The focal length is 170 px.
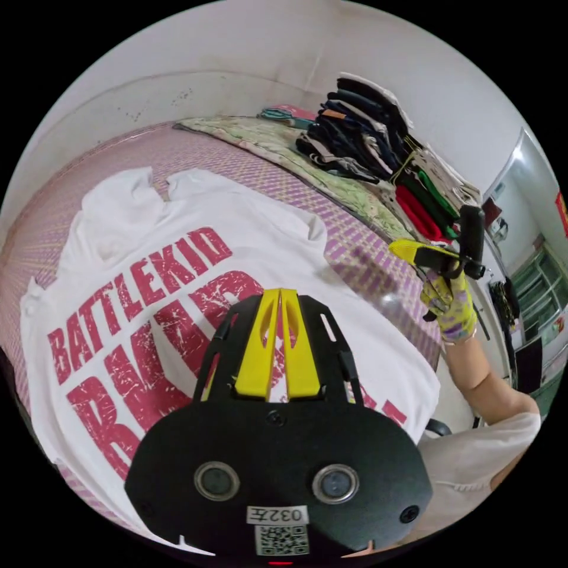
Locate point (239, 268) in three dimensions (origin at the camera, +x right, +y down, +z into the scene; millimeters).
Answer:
(-65, -31, 228)

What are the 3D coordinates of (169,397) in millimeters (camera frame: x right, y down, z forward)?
(-121, 112, 127)

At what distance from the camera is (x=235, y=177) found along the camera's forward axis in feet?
1.291

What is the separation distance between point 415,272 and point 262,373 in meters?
0.502

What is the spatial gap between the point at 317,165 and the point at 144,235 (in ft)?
1.996

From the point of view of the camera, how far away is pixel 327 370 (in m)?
0.068

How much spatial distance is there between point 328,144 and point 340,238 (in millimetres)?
456

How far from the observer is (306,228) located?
306 millimetres

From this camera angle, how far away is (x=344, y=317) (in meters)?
0.228

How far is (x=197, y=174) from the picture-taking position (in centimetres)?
32.2

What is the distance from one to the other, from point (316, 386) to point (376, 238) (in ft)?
1.506

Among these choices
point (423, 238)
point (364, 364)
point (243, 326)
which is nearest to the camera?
point (243, 326)

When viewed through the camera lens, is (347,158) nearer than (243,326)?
No

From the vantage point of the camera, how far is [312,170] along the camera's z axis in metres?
0.501

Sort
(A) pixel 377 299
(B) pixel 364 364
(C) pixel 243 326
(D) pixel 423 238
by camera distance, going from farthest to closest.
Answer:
(D) pixel 423 238, (A) pixel 377 299, (B) pixel 364 364, (C) pixel 243 326

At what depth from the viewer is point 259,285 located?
0.726ft

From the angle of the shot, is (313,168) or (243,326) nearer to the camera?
(243,326)

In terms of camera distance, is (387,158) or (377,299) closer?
(377,299)

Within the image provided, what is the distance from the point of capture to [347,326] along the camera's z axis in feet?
0.725

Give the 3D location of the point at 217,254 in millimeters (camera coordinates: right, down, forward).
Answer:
(-101, -52, 232)

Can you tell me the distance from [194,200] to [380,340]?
421mm

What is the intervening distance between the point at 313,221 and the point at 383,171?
601 millimetres

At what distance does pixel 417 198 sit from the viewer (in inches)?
15.12
